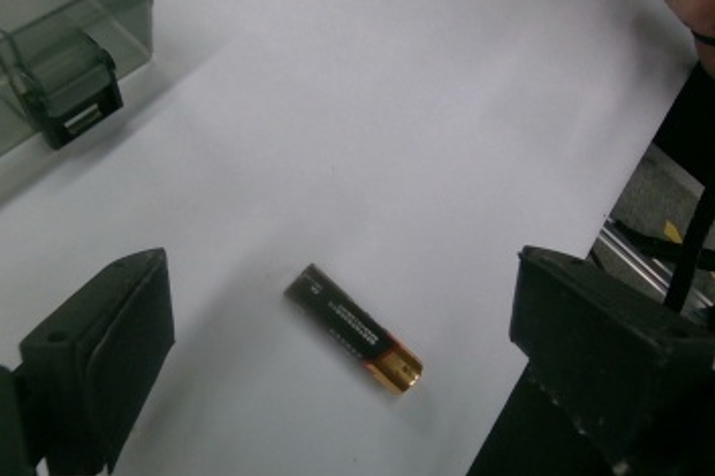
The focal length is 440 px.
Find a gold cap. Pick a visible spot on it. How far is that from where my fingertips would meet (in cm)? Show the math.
Where the fingertips would meet: at (337, 272), depth ≈ 11.4 cm
Gold cap: at (395, 369), depth ≈ 13.8 cm
Ahead = object depth - fingertip depth = 13.8 - 11.4 = 2.4 cm
Right of the fingertips ≈ 2.1 cm
Down from the fingertips ≈ 3.2 cm
Straight-line distance = √(ahead² + right² + down²) = √(2.4² + 2.1² + 3.2²) = 4.5 cm
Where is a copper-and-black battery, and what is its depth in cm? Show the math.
Position in the image: (361, 335)
Edge pixels: (299, 279), (414, 384)
Size in pixels = √((414 - 299)² + (384 - 279)²) = 156 px
Real size ≈ 4.9 cm
Depth = focal length · real size / size in pixels = 440 · 4.9 / 156 = 13.8 cm
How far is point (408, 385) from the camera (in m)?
0.14
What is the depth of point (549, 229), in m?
0.20
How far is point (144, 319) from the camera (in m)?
0.08
